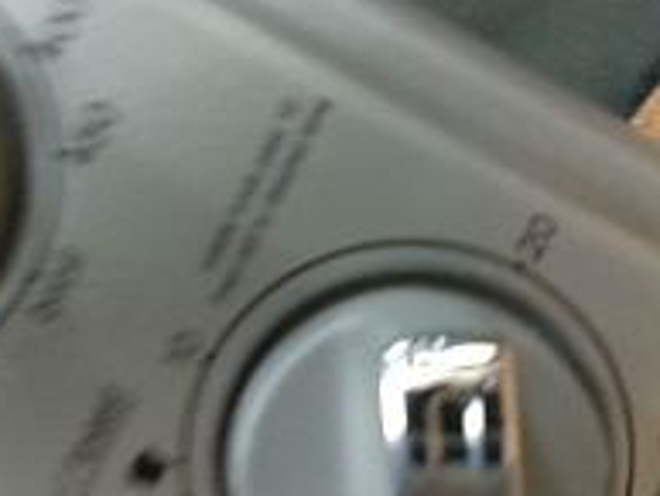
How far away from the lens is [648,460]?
0.104 m

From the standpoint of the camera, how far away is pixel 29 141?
0.094m

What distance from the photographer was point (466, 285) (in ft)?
0.325

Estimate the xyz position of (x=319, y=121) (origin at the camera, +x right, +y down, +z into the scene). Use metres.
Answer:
(-0.001, -0.012, 0.095)

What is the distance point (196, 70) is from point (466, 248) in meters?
0.030

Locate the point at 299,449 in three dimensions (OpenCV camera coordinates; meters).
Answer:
(-0.003, 0.018, 0.095)

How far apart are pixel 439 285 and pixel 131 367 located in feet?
0.098

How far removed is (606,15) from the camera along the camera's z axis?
360 mm

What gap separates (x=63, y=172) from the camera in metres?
0.094

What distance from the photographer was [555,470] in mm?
99

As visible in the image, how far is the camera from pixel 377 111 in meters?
0.095

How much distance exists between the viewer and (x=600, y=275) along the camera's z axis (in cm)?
10.0

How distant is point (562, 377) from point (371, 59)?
3.4 cm

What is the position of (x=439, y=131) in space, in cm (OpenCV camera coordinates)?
(1.0, -1.1, 9.6)

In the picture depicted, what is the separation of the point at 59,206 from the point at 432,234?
34 mm

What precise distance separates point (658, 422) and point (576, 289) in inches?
0.63

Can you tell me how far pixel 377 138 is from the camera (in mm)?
96

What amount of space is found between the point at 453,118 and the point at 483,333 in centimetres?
2.0
